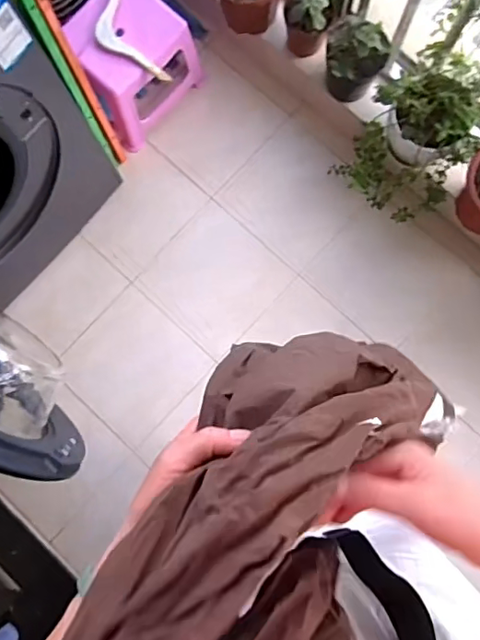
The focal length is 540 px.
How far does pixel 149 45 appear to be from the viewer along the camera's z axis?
122.7cm

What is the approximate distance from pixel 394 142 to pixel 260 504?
1.049 metres

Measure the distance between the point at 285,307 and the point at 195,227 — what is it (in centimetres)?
30.8

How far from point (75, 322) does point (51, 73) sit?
2.155 feet

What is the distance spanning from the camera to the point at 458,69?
43.96 inches

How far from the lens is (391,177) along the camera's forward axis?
1.253 metres

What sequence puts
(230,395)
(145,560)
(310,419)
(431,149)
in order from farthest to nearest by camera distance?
1. (431,149)
2. (230,395)
3. (310,419)
4. (145,560)

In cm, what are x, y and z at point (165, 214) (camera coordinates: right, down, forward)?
(-19.6, -27.6, 141.0)

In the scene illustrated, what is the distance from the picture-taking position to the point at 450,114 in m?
1.106

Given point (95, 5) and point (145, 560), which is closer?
point (145, 560)

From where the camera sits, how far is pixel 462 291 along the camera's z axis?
135.2 cm

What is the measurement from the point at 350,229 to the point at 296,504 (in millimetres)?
1133

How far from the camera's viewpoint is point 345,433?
35.5cm

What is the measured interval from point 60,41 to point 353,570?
914 millimetres

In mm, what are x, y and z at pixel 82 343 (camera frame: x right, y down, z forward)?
(-389, 59, 1327)

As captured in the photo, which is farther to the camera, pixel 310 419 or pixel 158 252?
pixel 158 252

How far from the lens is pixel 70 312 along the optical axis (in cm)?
141.6

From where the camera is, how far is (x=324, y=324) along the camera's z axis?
1.353m

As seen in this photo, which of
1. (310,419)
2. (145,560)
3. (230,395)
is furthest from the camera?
(230,395)

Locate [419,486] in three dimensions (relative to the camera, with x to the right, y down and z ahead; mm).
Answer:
(113, 105, 345)

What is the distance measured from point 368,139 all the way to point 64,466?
0.930m

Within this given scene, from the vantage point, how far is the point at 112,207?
1.391m

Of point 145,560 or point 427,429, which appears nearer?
point 145,560
